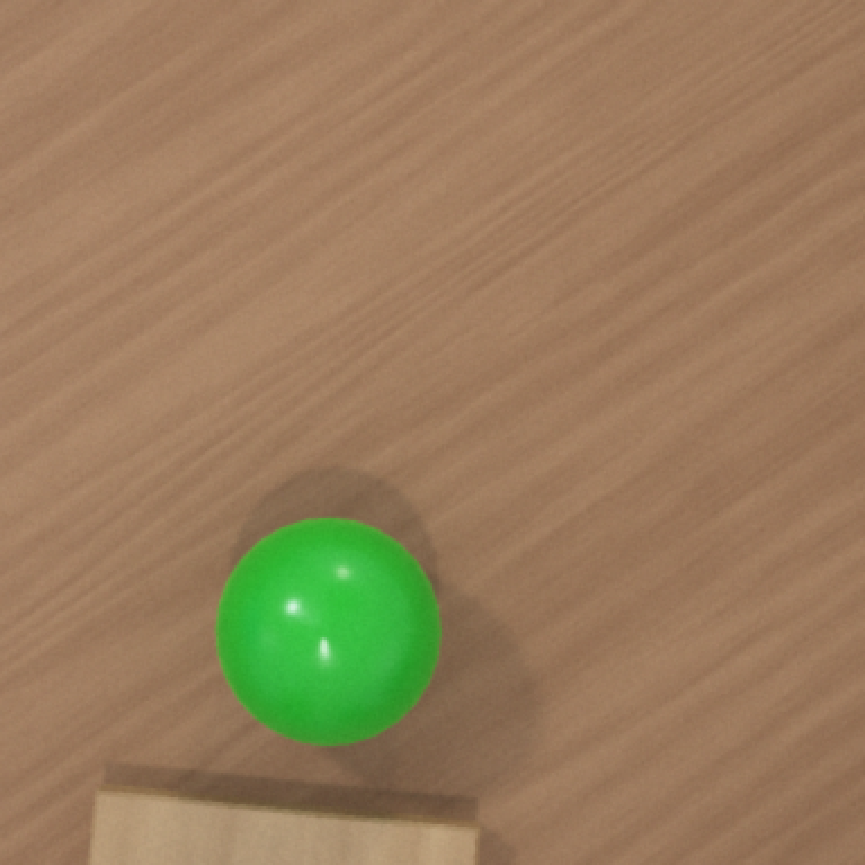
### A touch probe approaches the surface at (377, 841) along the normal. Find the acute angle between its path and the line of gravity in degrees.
0°

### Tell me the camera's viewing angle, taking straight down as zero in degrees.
7°

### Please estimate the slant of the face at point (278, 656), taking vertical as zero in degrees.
65°

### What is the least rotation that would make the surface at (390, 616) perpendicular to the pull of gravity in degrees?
36°

